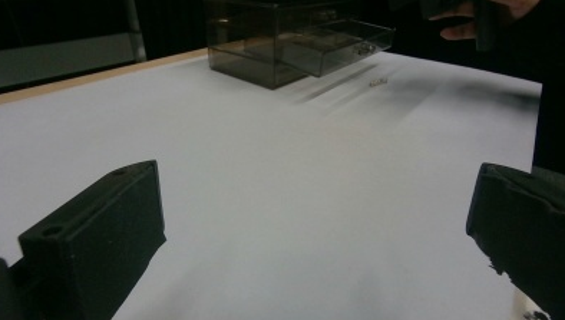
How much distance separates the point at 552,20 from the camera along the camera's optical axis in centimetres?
36.4

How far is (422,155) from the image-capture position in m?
0.295

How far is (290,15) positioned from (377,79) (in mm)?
170

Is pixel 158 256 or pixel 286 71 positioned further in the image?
pixel 286 71

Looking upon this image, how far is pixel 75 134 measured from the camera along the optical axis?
306 mm

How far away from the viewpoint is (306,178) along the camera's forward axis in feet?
0.846

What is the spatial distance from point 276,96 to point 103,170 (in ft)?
0.725

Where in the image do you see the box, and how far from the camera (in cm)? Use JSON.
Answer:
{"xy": [290, 38], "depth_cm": 40.5}

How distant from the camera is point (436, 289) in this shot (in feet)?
0.572

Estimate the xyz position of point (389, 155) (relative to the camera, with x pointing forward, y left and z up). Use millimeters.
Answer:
(293, -101, 4)

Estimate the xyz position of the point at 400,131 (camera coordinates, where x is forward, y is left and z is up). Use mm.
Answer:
(336, -128, 31)

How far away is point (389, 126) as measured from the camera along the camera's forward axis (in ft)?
1.129

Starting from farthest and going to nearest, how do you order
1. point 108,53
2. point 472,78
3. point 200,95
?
point 108,53 → point 472,78 → point 200,95

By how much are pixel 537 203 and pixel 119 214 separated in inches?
3.63

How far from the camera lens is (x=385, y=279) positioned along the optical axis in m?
0.179

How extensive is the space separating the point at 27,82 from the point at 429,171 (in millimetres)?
2587

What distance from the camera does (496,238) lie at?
0.077m

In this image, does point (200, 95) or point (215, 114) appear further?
point (200, 95)
